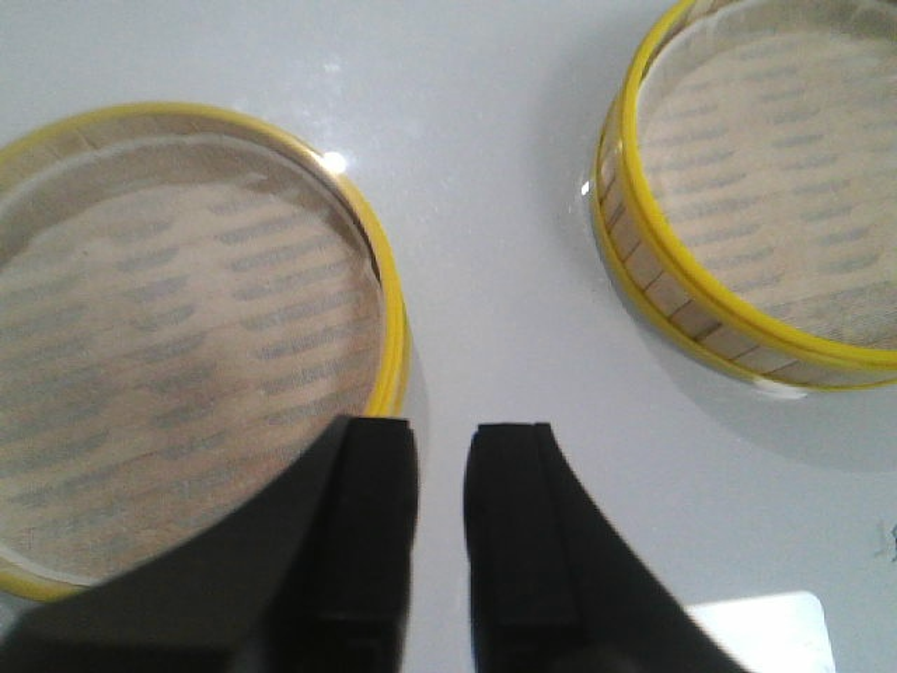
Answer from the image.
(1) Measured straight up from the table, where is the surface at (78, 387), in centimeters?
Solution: Its height is 2.2 cm.
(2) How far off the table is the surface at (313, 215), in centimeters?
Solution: Its height is 2.7 cm.
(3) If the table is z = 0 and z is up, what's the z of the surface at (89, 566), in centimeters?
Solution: Its height is 2.1 cm.
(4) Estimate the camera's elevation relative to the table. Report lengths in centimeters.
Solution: The camera is at 34.3 cm.
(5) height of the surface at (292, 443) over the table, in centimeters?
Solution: It's 2.0 cm up.
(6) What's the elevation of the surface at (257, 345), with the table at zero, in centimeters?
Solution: Its height is 2.1 cm.
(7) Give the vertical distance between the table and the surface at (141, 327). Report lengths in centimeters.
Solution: It's 2.3 cm up.
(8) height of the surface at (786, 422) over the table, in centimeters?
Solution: Its height is 0.0 cm.
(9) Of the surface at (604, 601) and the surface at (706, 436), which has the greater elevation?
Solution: It's the surface at (604, 601).
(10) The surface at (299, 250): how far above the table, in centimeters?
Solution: Its height is 2.5 cm.
